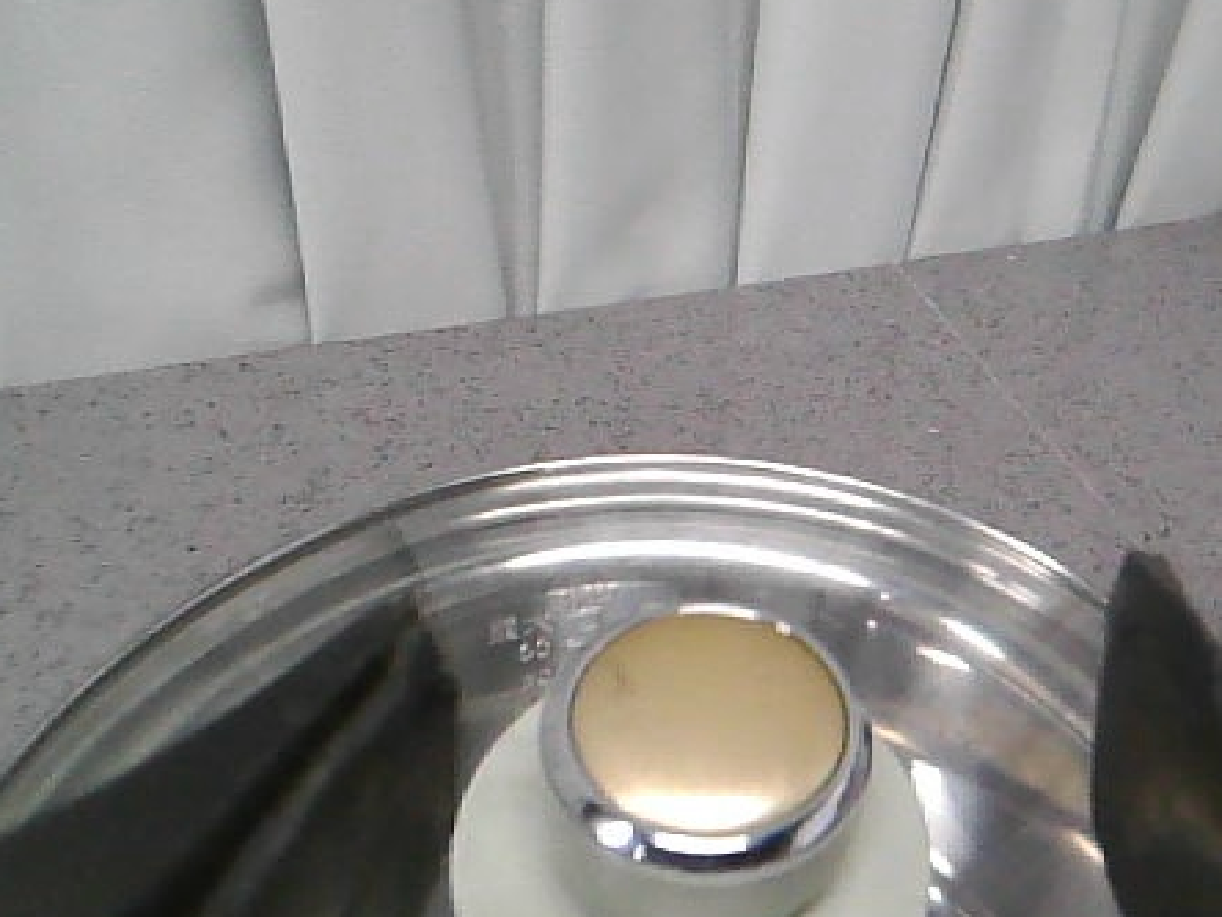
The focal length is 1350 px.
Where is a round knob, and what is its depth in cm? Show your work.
Position in the image: (705, 742)
Edge pixels: (549, 776), (865, 776)
Size in the image = 865 - 549 = 316 px
Real size ≈ 4.1 cm
Distance = focal length * real size / size in the image = 1350 * 4.1 / 316 = 17.5 cm
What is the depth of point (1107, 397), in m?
0.597
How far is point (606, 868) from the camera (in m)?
0.172
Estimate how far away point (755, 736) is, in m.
0.180
